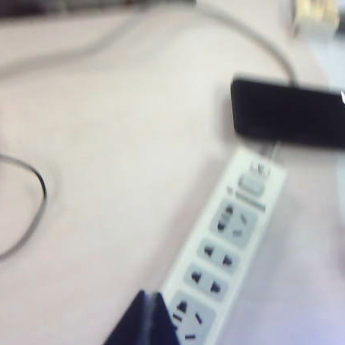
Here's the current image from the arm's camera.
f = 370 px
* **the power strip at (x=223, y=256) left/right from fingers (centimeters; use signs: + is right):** +4
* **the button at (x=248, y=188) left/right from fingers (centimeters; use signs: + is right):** +6
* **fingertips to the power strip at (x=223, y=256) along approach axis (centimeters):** 16
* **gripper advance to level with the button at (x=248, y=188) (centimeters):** 21
